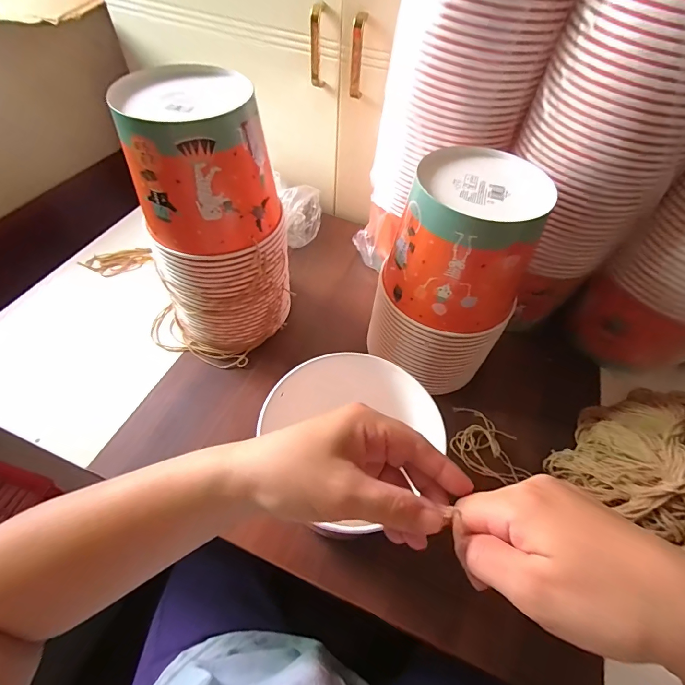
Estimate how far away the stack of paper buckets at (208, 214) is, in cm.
46.2
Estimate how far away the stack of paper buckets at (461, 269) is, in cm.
45.0
